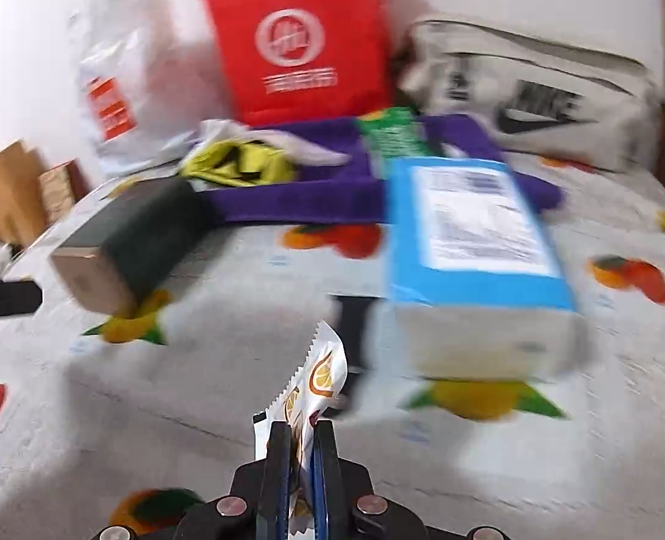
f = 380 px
**Let me know the depth of the surface at (247, 327).
A: 0.392 m B: 0.234 m**
B: 0.234 m

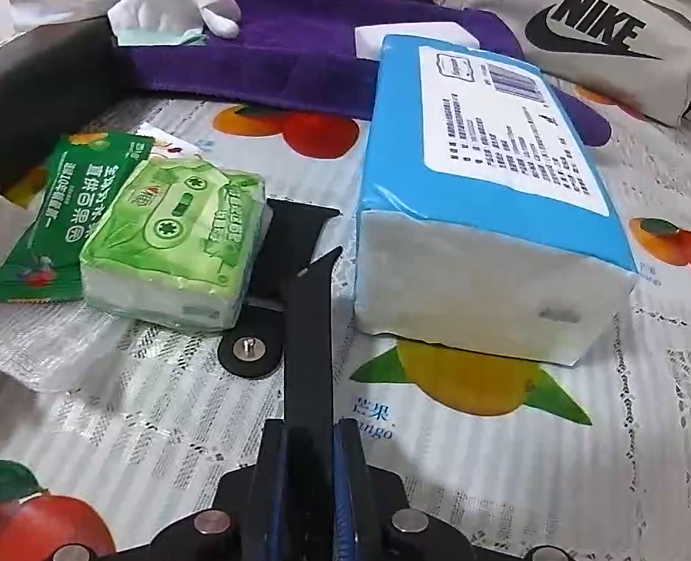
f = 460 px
**Let me know the depth of the surface at (295, 319).
A: 0.084 m B: 0.138 m**
B: 0.138 m

